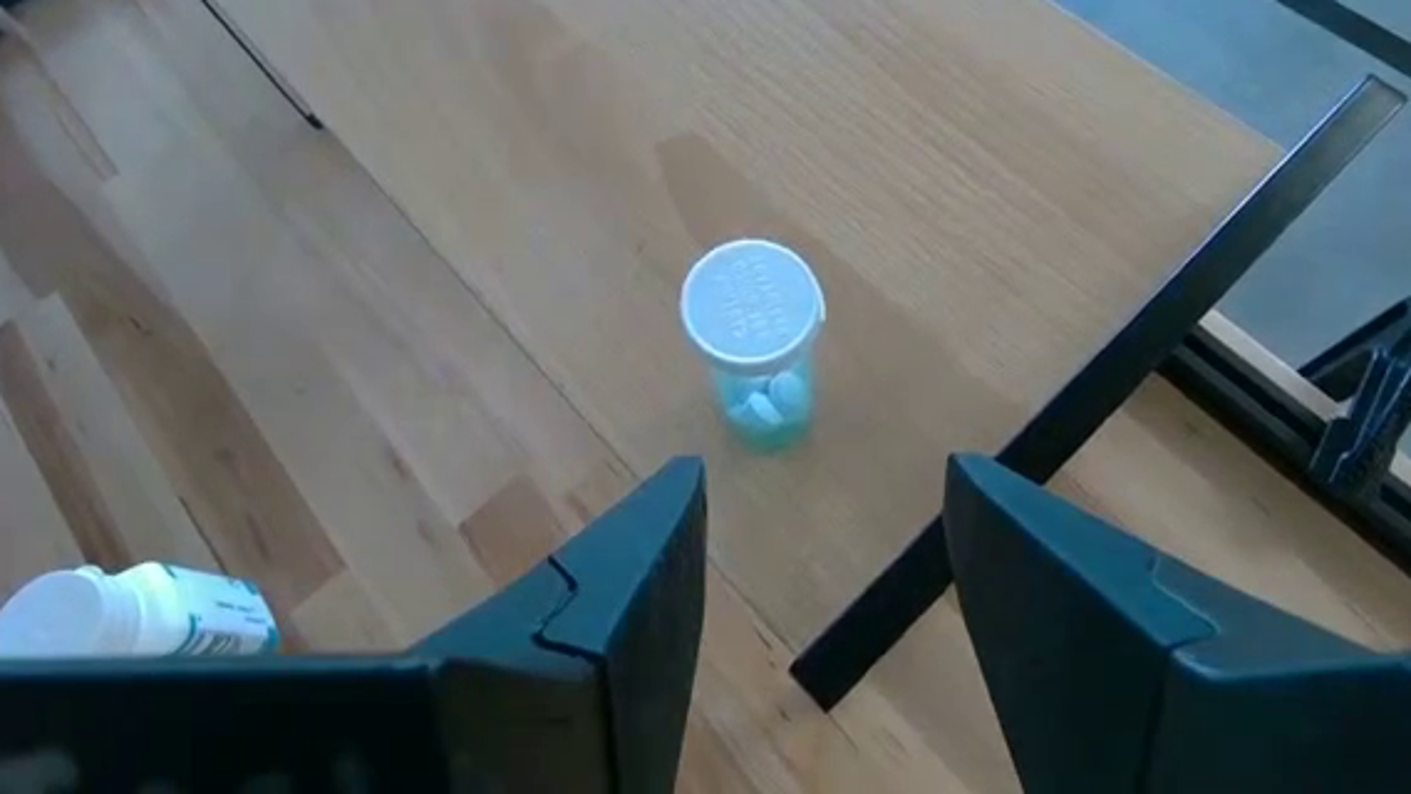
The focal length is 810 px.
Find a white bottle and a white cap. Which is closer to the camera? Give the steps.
White bottle: pixel (159, 609), depth ≈ 28.0 cm
White cap: pixel (750, 294), depth ≈ 15.4 cm
Depths: 15.4 < 28.0
Closer: white cap
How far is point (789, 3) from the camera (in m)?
0.264
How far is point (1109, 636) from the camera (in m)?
0.067
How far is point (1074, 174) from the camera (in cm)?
22.9
